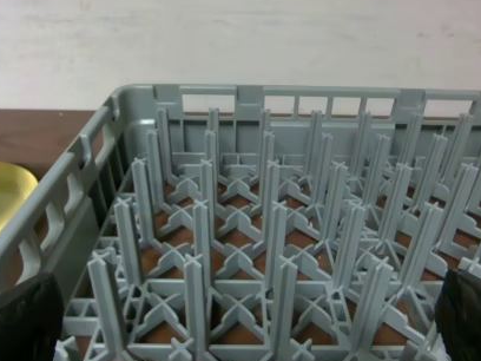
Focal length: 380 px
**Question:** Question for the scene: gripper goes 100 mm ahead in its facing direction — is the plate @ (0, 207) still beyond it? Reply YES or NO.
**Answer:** YES

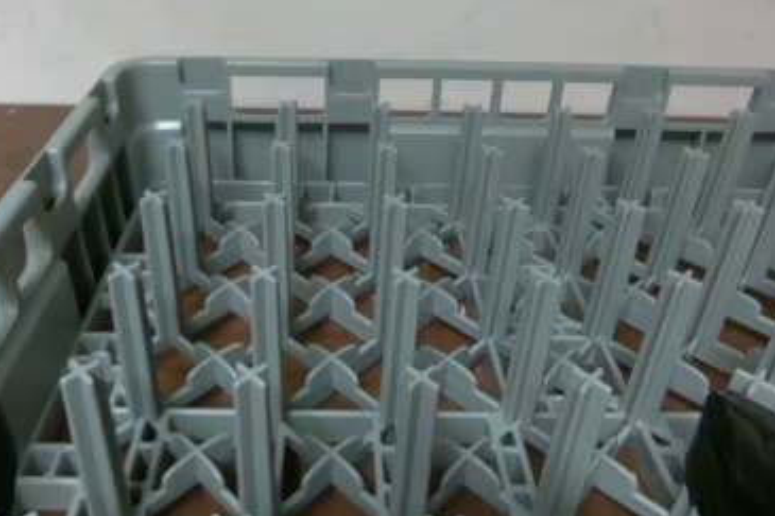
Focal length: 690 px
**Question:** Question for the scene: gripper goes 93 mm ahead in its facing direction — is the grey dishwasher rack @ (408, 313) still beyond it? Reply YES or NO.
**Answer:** YES

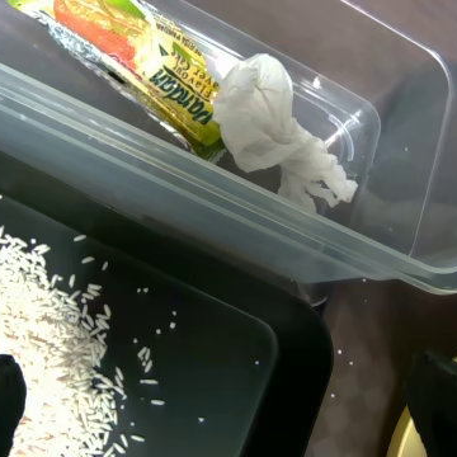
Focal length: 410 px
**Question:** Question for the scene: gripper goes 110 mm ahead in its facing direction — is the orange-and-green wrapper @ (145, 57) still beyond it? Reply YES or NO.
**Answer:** YES

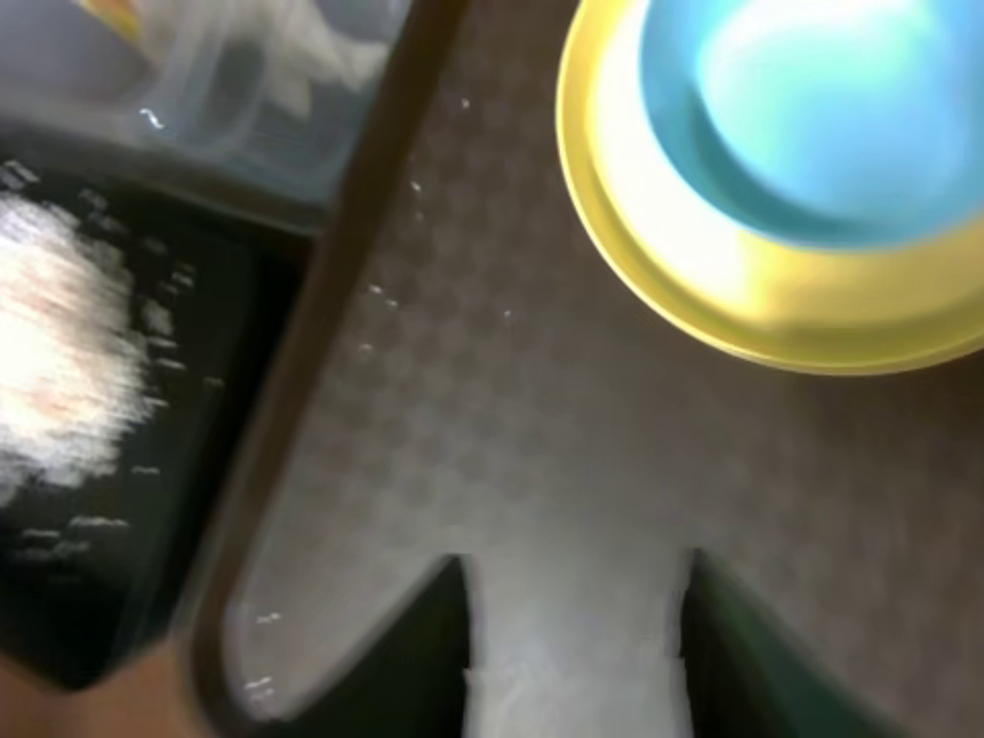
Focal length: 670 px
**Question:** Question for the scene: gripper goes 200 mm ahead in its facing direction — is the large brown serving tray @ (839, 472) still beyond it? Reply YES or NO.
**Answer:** NO

